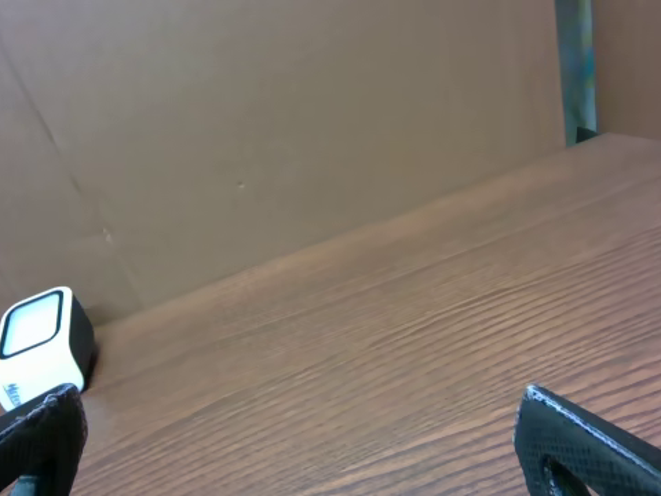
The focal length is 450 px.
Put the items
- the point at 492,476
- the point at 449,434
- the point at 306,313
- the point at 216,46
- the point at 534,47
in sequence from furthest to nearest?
1. the point at 534,47
2. the point at 216,46
3. the point at 306,313
4. the point at 449,434
5. the point at 492,476

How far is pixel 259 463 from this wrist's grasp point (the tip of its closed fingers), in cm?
26.4

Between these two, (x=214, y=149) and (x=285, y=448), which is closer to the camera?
(x=285, y=448)

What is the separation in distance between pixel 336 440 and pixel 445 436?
0.251ft

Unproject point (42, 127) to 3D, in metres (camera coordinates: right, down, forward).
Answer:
(-0.351, -0.147, 0.515)

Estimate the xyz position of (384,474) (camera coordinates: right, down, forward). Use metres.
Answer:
(0.035, 0.146, 0.290)

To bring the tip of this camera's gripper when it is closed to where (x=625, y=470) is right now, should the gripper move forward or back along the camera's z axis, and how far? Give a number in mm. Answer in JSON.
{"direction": "back", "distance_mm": 27}

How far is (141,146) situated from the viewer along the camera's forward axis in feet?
1.794

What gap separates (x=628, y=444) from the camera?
7.0 cm

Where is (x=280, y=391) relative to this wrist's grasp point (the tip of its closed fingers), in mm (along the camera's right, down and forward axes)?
(-37, 90, 291)

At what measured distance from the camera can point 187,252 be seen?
607 mm

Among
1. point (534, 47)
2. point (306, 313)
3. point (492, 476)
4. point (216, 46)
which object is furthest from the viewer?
point (534, 47)

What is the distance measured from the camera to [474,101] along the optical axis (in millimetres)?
618

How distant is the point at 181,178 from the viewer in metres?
0.571

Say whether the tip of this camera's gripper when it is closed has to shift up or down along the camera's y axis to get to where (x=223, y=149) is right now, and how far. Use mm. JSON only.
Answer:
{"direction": "up", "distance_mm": 162}

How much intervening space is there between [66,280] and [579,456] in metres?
0.647

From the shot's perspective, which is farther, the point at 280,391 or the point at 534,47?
the point at 534,47

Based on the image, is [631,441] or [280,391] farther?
[280,391]

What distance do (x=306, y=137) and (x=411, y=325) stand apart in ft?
0.970

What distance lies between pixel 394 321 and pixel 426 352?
0.055m

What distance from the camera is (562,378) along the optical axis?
0.318 meters

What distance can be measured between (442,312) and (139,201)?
1.320 feet

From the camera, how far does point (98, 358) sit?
20.92 inches

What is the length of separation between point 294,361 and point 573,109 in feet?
1.767

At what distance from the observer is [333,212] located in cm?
63.1

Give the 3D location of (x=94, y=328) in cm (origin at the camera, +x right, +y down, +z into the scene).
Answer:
(-33.6, 11.5, 61.1)

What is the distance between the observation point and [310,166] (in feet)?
1.973
